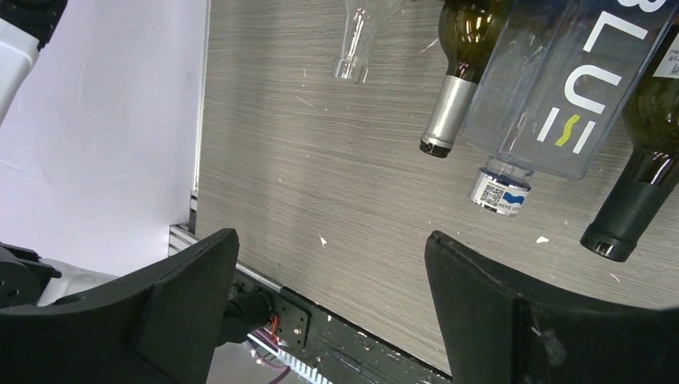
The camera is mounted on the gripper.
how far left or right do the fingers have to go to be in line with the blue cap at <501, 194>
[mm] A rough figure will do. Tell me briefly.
Probably 107 mm right.
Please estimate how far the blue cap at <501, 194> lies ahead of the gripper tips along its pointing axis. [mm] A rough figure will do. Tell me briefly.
Something like 56 mm.
